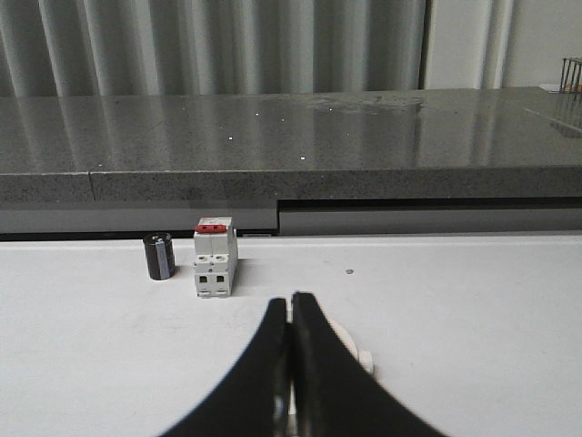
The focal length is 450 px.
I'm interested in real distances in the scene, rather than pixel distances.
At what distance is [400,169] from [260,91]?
0.60 m

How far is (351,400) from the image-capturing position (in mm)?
69

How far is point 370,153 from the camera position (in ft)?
1.94

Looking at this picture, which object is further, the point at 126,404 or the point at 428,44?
the point at 428,44

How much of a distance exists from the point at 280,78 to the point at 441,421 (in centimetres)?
87.3

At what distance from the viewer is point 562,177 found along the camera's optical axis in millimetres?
526

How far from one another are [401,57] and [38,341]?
897 millimetres

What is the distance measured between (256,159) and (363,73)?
541 mm

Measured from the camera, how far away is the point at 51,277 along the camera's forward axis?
511mm

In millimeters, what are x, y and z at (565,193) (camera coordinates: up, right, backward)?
(17, 328, -534)

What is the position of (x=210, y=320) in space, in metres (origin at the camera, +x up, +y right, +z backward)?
(-0.107, -0.074, -0.431)

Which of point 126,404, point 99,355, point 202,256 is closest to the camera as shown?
point 126,404

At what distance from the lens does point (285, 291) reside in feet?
1.54

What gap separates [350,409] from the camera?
0.07 meters

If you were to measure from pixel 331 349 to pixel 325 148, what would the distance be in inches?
21.29

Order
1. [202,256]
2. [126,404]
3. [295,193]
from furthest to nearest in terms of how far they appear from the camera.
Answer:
[295,193]
[202,256]
[126,404]

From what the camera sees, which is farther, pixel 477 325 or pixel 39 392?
pixel 477 325

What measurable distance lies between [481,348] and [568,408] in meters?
0.07

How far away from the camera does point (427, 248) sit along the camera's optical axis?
54.4 centimetres

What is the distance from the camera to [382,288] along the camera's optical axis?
0.47 metres

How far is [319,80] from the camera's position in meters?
1.03

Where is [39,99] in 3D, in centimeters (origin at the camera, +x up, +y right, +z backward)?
(24.7, -56.7, -103.2)

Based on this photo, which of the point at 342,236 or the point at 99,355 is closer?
the point at 99,355
